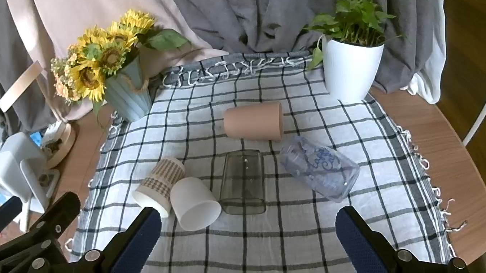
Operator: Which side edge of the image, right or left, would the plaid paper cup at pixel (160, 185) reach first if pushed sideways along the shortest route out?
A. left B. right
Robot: A. left
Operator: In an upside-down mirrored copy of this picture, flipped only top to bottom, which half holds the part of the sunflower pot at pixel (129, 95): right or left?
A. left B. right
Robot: A. left
